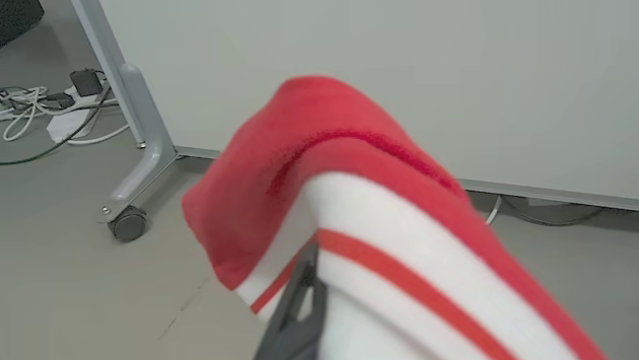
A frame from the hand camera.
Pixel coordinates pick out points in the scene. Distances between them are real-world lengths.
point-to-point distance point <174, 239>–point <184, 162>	237 mm
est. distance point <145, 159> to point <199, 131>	116 mm
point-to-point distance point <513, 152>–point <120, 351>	622 mm
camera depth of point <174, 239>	858 mm
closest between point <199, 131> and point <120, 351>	Point <120, 351>
